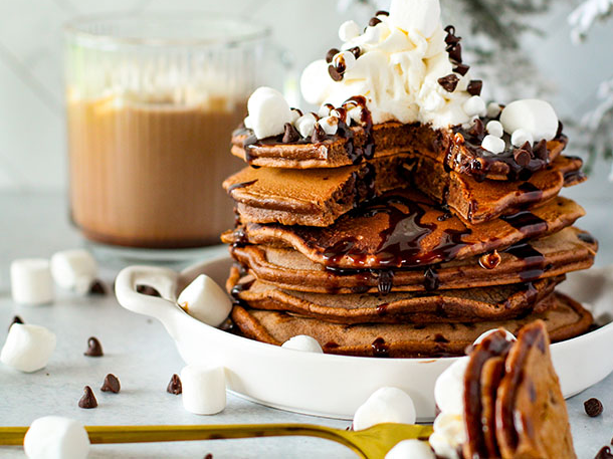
closer: the top pancake at (389,145) or the glass mug at (159,123): the top pancake
point-to-point distance the chocolate pancake at (423,278)–the white ceramic baking dish at (372,374): 3.3cm
lens-to-white ceramic baking dish at (372,374) distance: 39.8cm
lens-to-pixel (538,224) distance: 42.0cm
distance camera to the mini marshmallow at (385,409): 38.7cm
